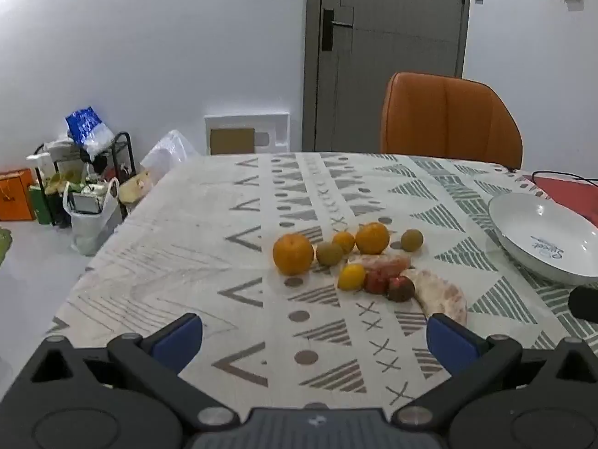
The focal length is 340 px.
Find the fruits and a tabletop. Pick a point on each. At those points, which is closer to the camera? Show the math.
Fruits: at (356, 266), depth ≈ 32.4 cm
Tabletop: at (210, 250), depth ≈ 36.2 cm
Comparison: 32.4 < 36.2
Closer: fruits
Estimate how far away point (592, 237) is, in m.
0.376
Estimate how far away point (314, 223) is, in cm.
40.8
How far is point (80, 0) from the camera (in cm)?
119.5
